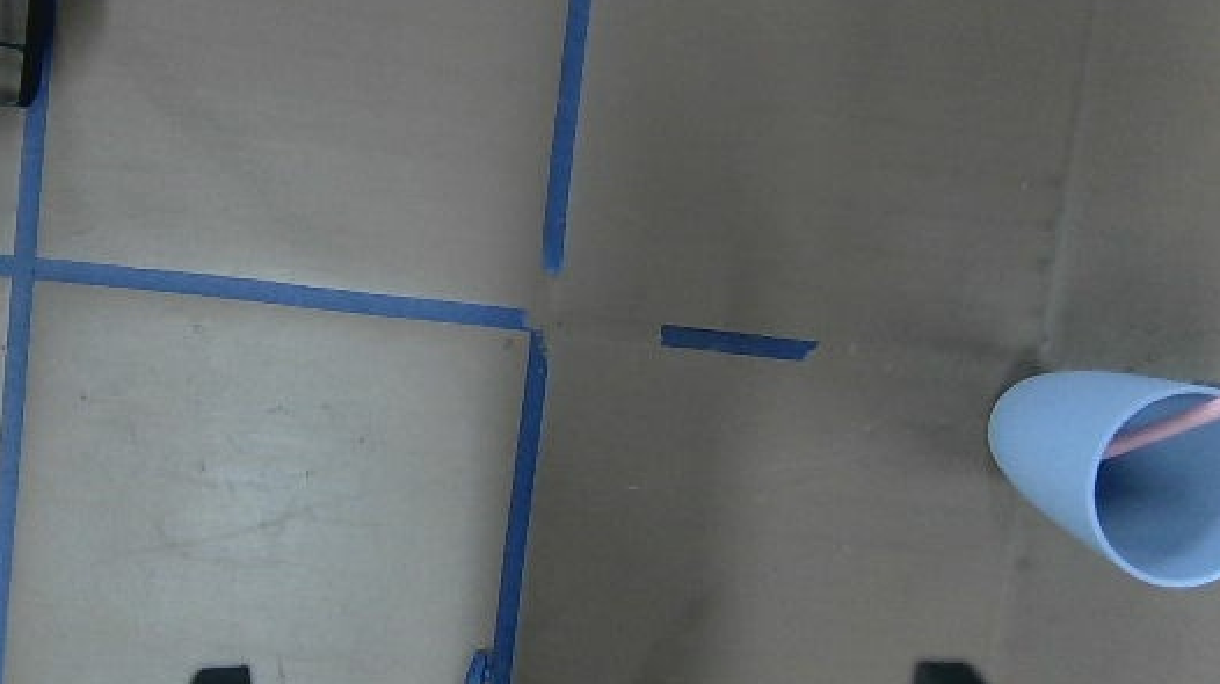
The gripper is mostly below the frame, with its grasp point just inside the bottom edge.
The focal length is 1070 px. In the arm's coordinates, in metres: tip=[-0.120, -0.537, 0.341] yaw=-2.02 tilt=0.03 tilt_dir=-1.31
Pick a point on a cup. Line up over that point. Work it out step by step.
Cup: at (1128, 476)
Going straight down, the gripper lands at: (513, 350)
Error right in the picture ≈ 0.278 m
Error up in the picture ≈ -0.057 m
Picture right, in the arm's axes = (cos(yaw), sin(yaw)) = (cos(-2.02), sin(-2.02)) = (-0.434, -0.901)
Picture up, in the arm's axes = (-sin(yaw), cos(yaw)) = (0.901, -0.434)
Move = error right × picture right + error up × picture up = 0.278 × (-0.434, -0.901) + (-0.057) × (0.901, -0.434) = (-0.172, -0.226) m
Goal = tip + move = (-0.120, -0.537) + (-0.172, -0.226) = (-0.292, -0.763) m
Length of the move = √((-0.172)² + (-0.226)²) = 0.284 m
Lined up before the move (within 0.02 m)? 0.284 ≥ 0.02, so no
